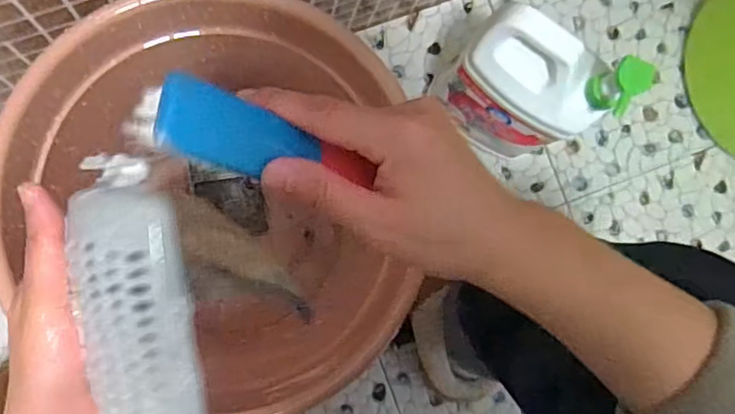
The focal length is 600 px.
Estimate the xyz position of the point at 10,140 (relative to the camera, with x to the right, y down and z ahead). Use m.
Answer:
(-0.265, -0.049, 0.425)

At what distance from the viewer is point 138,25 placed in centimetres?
46.4

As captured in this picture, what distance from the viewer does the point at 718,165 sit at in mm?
888

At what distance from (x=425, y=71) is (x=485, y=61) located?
19.8 cm

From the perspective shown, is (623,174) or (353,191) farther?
(623,174)

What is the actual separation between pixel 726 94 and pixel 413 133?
2.498ft

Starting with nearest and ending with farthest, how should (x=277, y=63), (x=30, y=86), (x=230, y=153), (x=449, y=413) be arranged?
(x=230, y=153) < (x=30, y=86) < (x=277, y=63) < (x=449, y=413)

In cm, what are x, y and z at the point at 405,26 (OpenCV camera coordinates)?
(4.6, -23.6, 80.7)

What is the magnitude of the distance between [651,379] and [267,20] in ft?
1.20

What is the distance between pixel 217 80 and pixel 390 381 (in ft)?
1.41

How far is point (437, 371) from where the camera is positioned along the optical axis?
28.44 inches

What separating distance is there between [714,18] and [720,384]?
27.70 inches

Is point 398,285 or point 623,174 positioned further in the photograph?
point 623,174

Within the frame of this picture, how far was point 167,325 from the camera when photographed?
0.21 meters

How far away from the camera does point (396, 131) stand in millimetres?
244

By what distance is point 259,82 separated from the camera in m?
0.56

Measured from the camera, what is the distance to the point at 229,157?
23.9 cm

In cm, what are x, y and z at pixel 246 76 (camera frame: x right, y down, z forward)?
(-11.4, -12.1, 55.5)

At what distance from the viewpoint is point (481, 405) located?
2.596 ft

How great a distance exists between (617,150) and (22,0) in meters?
0.73

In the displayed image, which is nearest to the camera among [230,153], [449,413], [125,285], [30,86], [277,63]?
[125,285]

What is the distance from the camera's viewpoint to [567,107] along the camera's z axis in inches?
24.15

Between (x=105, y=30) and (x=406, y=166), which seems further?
(x=105, y=30)
